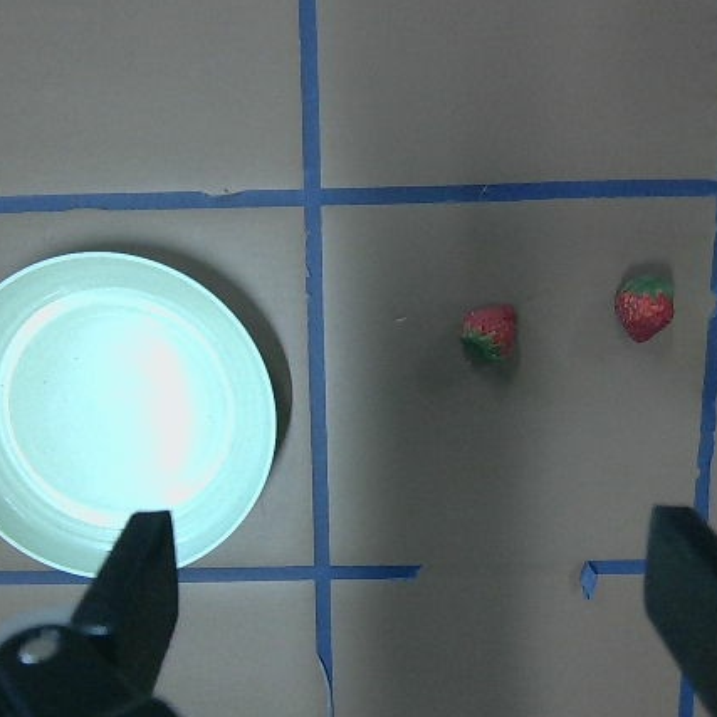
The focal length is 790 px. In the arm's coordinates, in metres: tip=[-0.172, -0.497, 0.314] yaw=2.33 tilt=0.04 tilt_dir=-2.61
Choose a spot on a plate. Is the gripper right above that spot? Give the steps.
Plate: pixel (106, 390)
Where the gripper would land: (380, 316)
Offset right in the image ≈ -0.165 m
Offset up in the image ≈ -0.042 m
Image right, in the arm's axes = (cos(yaw), sin(yaw)) = (cos(2.33), sin(2.33)) = (-0.688, 0.725)
Image up, in the arm's axes = (-sin(yaw), cos(yaw)) = (-0.725, -0.688)
Move = offset right × image right + offset up × image up = -0.165 × (-0.688, 0.725) + (-0.042) × (-0.725, -0.688) = (0.144, -0.091) m
Goal = tip + move = (-0.172, -0.497) + (0.144, -0.091) = (-0.028, -0.588) m
Distance to move = √(0.144² + (-0.091)²) = 0.170 m
Lined up (within 0.02 m)? 0.170 ≥ 0.02, so no
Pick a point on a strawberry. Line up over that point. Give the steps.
Strawberry: pixel (643, 301)
Where the gripper would land: (380, 316)
Offset right in the image ≈ 0.146 m
Offset up in the image ≈ 0.010 m
Image right, in the arm's axes = (cos(yaw), sin(yaw)) = (cos(2.33), sin(2.33)) = (-0.688, 0.725)
Image up, in the arm's axes = (-sin(yaw), cos(yaw)) = (-0.725, -0.688)
Move = offset right × image right + offset up × image up = 0.146 × (-0.688, 0.725) + 0.010 × (-0.725, -0.688) = (-0.108, 0.099) m
Goal = tip + move = (-0.172, -0.497) + (-0.108, 0.099) = (-0.280, -0.398) m
Distance to move = √((-0.108)² + 0.099²) = 0.147 m
Lined up to begin with (within 0.02 m)? 0.147 ≥ 0.02, so no
